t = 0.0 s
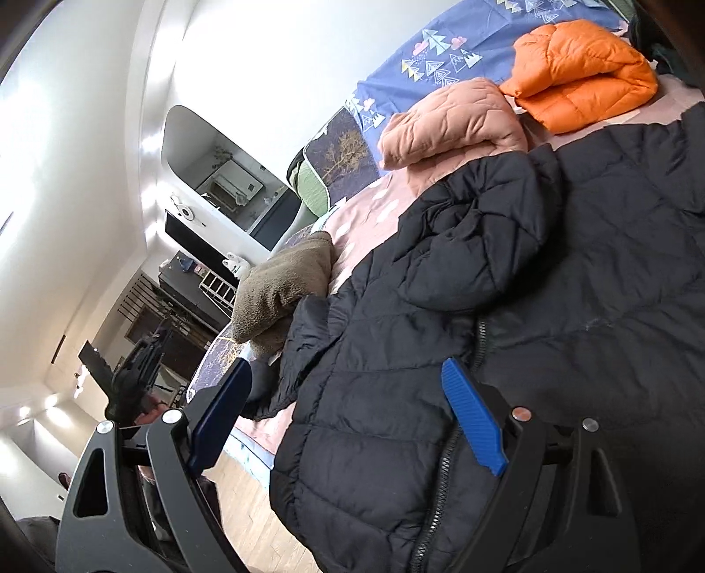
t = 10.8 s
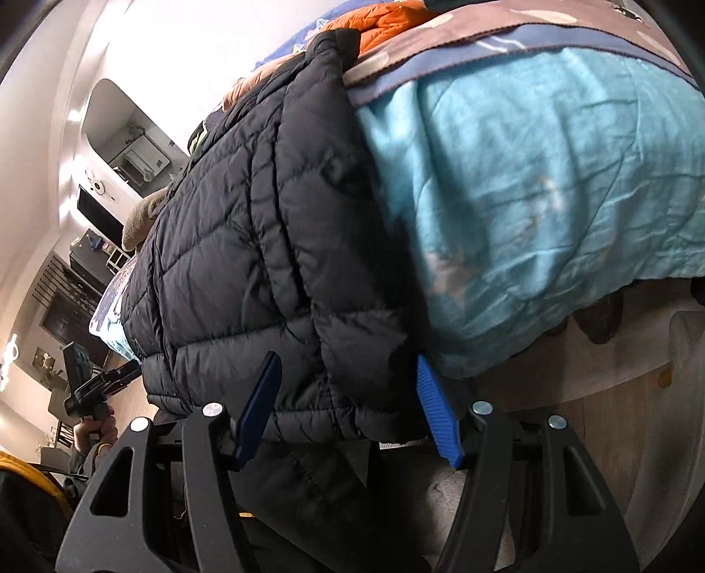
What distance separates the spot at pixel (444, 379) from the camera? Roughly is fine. Approx. 9 cm
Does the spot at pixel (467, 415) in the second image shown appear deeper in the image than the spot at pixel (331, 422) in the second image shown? No
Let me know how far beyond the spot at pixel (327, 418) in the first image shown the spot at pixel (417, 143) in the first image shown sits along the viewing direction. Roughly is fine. Approx. 8 cm
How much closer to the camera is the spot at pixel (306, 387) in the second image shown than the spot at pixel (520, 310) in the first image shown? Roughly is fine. 3 cm
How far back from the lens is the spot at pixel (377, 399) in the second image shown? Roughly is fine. Approx. 12 cm
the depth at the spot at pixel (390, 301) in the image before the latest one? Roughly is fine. Approx. 32 cm
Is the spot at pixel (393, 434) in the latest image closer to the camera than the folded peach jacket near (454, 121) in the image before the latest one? Yes
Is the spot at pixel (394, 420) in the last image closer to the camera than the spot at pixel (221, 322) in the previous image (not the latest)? Yes
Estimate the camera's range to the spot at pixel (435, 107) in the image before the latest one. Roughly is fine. Approx. 31 cm
